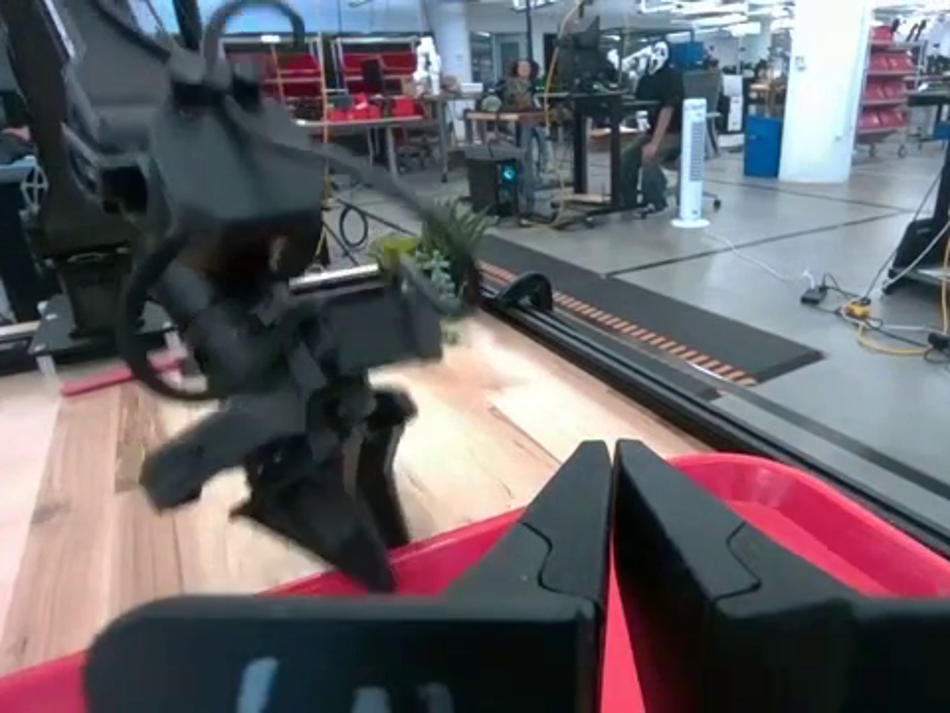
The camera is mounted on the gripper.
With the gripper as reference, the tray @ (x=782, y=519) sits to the right.
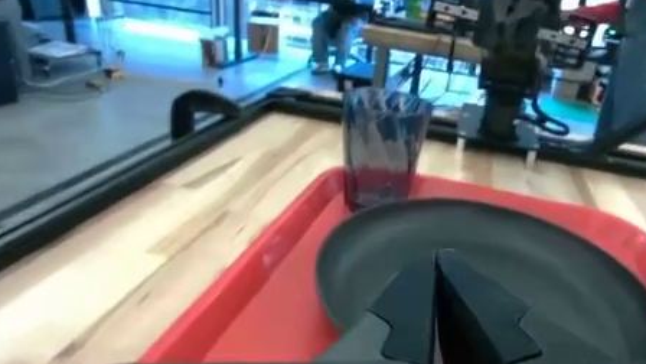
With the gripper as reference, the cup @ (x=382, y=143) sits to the left.
